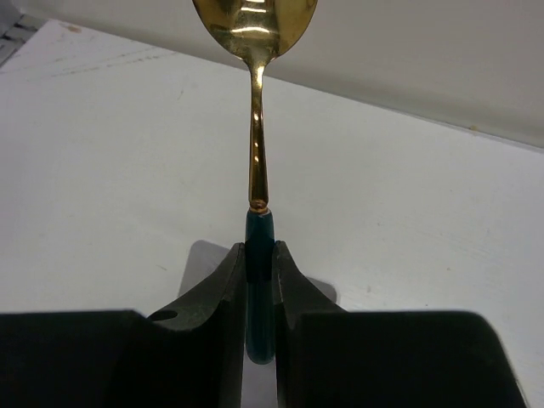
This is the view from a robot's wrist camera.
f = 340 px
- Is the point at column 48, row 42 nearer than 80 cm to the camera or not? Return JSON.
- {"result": true}
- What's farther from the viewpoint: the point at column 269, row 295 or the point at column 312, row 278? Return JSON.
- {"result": "point at column 312, row 278"}
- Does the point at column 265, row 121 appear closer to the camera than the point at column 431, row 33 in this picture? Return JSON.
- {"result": false}
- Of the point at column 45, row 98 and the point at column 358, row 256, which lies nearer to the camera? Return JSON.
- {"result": "point at column 358, row 256"}
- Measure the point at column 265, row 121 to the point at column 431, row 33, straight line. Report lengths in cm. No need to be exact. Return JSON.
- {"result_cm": 19}
